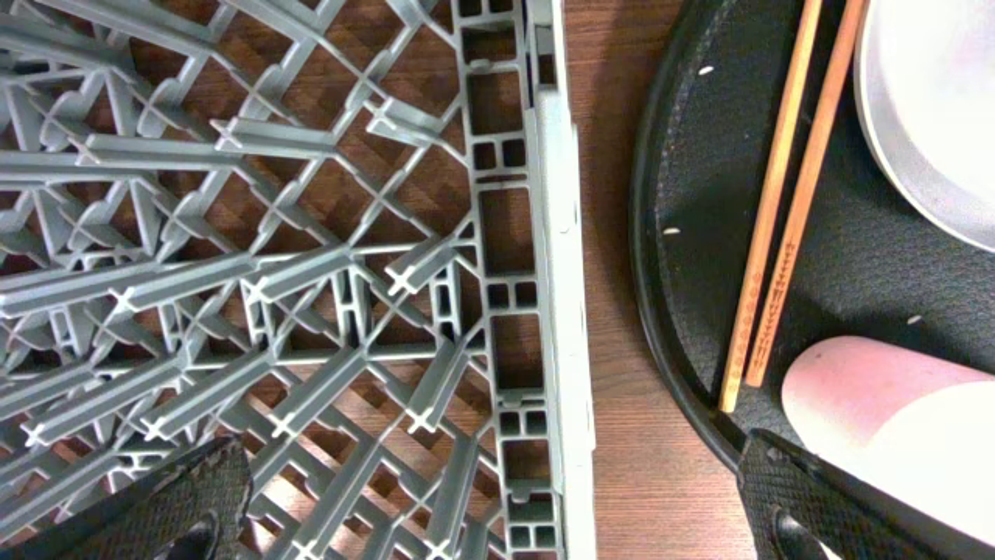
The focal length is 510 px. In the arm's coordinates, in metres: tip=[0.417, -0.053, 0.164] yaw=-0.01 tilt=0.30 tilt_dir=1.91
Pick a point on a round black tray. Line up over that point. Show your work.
Round black tray: pixel (886, 273)
Spot straight below the gripper: (531, 295)
Offset right in the picture ≈ 0.170 m
Offset up in the picture ≈ 0.014 m
Picture right, in the arm's axes = (cos(yaw), sin(yaw)) = (cos(-0.01), sin(-0.01)) = (1.000, -0.010)
Picture up, in the arm's axes = (-sin(yaw), cos(yaw)) = (0.010, 1.000)
Move = offset right · picture right + offset up · picture up = 0.170 · (1.000, -0.010) + 0.014 · (0.010, 1.000) = (0.170, 0.012) m
New position = tip + move = (0.417, -0.053) + (0.170, 0.012) = (0.587, -0.041) m
Distance to move = √(0.170² + 0.012²) = 0.170 m
Lined up to begin with (within 0.02 m)? 0.170 ≥ 0.02, so no
